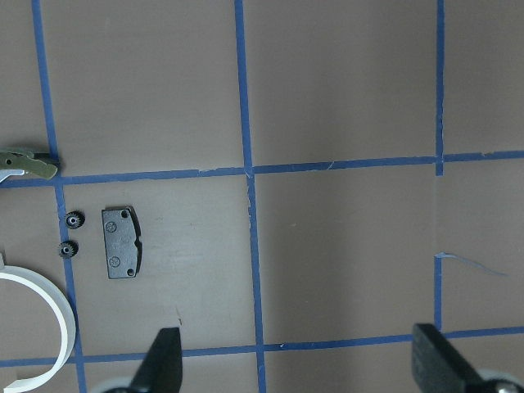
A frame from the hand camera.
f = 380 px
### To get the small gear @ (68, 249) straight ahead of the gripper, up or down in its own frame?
You'd move down.

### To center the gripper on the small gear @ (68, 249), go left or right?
The small gear @ (68, 249)? left.

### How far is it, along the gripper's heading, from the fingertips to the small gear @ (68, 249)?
Close to 317mm.

